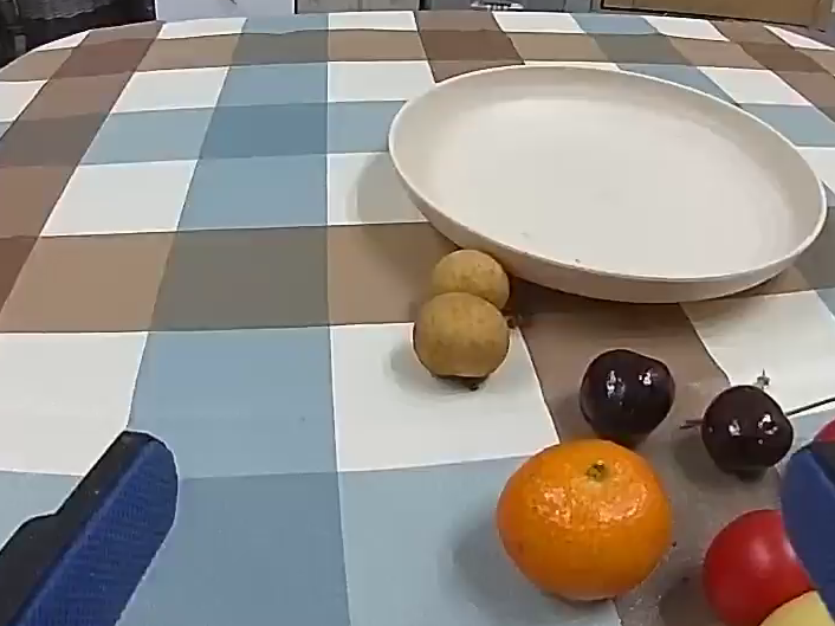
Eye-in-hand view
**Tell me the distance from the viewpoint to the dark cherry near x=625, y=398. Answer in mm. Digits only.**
227

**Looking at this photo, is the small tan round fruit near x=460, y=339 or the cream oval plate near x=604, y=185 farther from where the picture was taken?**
cream oval plate

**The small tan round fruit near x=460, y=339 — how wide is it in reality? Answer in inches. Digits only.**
1.3

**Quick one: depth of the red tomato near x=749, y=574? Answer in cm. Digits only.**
16.6

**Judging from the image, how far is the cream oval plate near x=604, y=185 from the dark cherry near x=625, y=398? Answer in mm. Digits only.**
176

